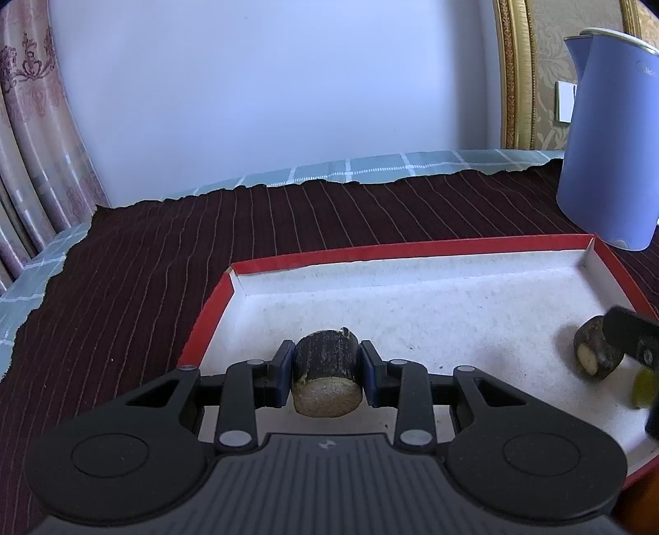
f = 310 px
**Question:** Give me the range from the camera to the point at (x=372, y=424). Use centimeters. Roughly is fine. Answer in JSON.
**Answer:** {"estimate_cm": 16}

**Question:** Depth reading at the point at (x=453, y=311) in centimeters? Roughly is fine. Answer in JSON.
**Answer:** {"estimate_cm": 20}

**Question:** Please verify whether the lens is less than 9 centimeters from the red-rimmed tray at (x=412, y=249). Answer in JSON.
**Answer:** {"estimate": false}

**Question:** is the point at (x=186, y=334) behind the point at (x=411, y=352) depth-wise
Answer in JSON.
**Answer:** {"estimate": true}

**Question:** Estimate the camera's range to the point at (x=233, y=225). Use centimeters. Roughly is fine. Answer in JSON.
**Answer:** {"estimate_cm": 36}

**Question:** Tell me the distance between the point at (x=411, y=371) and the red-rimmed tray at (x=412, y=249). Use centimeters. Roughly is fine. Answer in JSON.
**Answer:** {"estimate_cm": 14}

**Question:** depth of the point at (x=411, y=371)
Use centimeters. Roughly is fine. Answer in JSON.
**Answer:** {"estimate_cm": 9}

